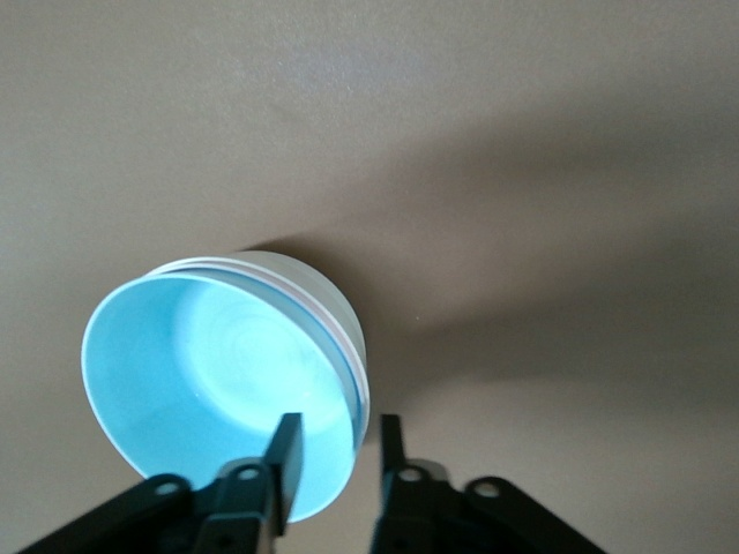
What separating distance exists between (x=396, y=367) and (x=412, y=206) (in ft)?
0.271

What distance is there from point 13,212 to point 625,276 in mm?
307

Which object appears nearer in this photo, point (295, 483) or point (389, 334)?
point (295, 483)

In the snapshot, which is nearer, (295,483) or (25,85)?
(295,483)

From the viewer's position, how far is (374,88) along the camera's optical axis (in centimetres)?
18.3

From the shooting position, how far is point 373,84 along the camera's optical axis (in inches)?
7.19

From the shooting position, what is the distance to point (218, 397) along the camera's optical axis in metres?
0.228

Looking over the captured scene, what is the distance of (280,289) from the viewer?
0.167 meters

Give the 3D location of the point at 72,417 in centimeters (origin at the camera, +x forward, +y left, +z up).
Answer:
(28.4, 19.3, -8.9)

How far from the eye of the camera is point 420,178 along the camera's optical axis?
19.2 cm

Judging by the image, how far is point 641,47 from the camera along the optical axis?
16.1 centimetres

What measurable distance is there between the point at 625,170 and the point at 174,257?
0.211 meters

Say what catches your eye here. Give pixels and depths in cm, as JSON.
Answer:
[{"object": "blue bowl", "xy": [218, 382], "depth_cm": 22.7}]

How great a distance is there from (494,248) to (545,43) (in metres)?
0.082

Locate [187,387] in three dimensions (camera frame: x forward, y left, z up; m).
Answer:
(0.223, 0.093, -0.054)

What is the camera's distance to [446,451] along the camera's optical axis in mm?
238

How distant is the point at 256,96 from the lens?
193 mm

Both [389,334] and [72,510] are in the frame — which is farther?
[72,510]
